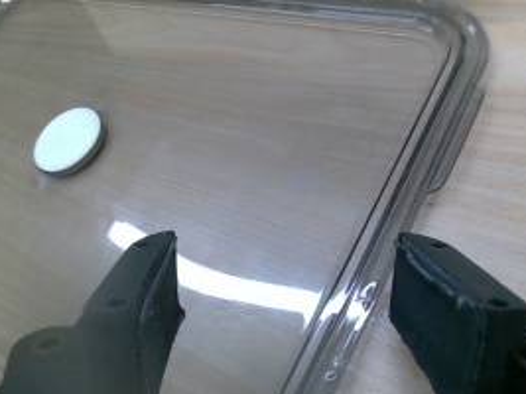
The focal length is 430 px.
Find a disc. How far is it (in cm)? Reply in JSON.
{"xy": [67, 140], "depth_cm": 19.9}
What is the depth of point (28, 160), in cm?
20.8
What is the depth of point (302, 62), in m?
0.17
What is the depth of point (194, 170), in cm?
16.9
